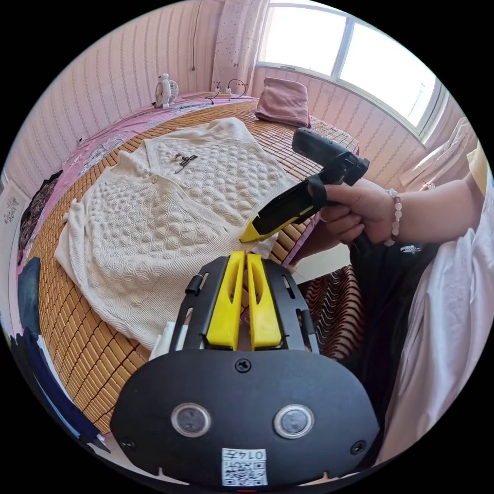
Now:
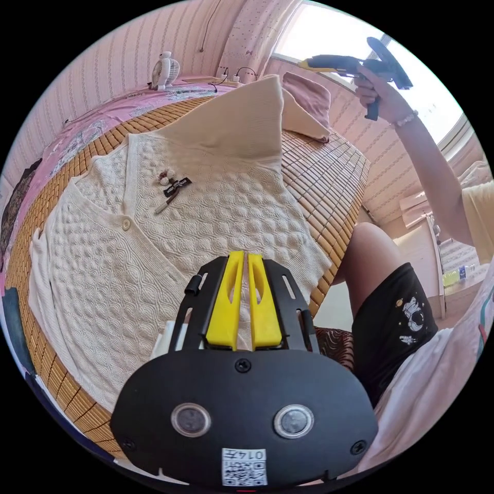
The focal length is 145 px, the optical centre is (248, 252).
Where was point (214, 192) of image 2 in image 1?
[214, 158]
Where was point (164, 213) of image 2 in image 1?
[181, 172]
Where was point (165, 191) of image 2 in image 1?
[180, 163]
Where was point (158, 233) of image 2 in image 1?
[177, 179]
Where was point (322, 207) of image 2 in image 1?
[300, 163]
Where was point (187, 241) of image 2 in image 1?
[197, 181]
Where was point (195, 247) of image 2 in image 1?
[202, 184]
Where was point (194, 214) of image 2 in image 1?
[201, 169]
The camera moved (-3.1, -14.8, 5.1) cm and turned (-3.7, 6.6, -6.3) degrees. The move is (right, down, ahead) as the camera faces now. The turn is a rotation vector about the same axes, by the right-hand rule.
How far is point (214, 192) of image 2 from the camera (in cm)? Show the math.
Same point in image 1: (214, 158)
Lens distortion: too large to triangulate
Depth by eye ≈ 21.5 cm
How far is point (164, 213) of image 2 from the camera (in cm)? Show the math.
Same point in image 1: (181, 172)
Lens distortion: too large to triangulate
Depth by eye ≈ 18.4 cm
